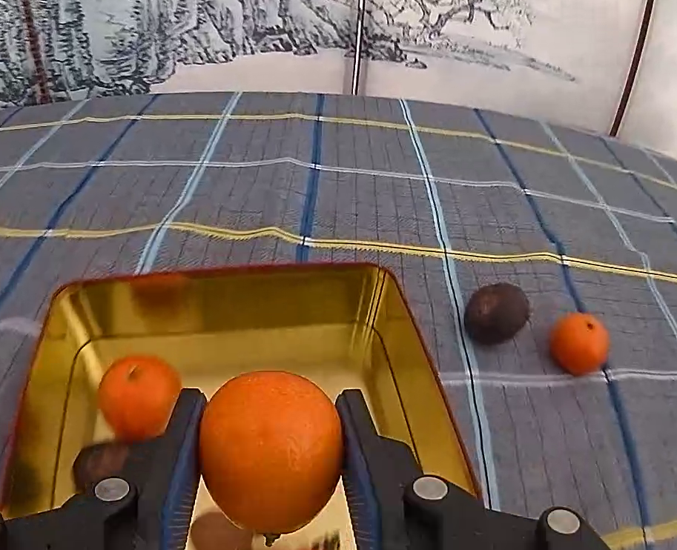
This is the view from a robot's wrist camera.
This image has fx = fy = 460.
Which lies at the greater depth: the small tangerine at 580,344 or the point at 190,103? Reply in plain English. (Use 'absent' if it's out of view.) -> Farther: the point at 190,103
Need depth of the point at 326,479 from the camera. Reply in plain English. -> Maybe 3.6 in.
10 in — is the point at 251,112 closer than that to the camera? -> no
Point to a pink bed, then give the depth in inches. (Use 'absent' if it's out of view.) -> absent
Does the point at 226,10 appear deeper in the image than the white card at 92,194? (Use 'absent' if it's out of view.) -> absent
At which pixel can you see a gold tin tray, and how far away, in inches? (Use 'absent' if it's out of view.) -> 216,302, 9.2 in
